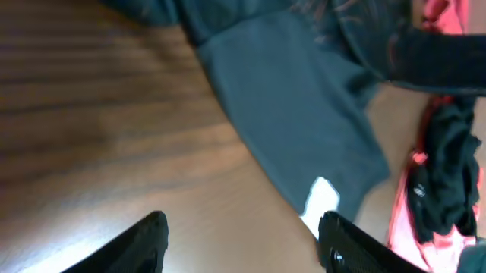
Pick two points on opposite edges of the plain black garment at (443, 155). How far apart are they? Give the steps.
True size ≈ 22.0 cm
Edges: (441, 233), (445, 104)
Size in pixels = √((445 - 441)² + (233 - 104)²) = 129 px
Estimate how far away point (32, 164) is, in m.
0.101
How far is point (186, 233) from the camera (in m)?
0.146
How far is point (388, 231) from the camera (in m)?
0.341
